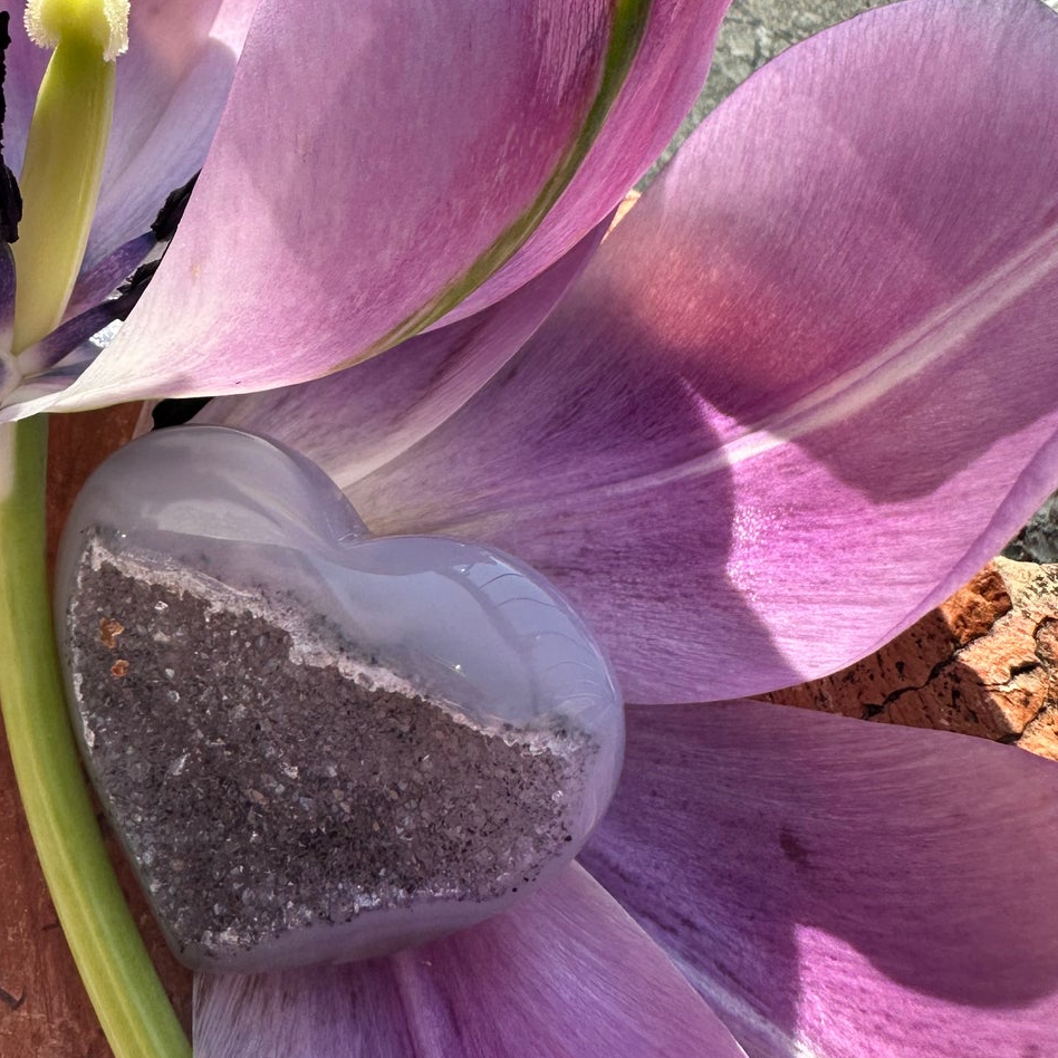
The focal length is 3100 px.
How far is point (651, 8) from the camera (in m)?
0.18
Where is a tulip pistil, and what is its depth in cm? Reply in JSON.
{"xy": [65, 134], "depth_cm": 19.8}
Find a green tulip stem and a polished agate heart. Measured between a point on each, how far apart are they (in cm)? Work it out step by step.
Green tulip stem: pixel (71, 797), depth ~ 19.8 cm
Polished agate heart: pixel (319, 707), depth ~ 19.1 cm
Difference across the image ~ 1.7 cm
Depth difference = 19.8 - 19.1 = 0.7 cm
Distance = sqrt(difference across the image**2 + depth difference**2) = sqrt(1.7**2 + 0.7**2) = 1.8 cm
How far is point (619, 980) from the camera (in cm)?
18.7
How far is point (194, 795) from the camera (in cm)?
19.5
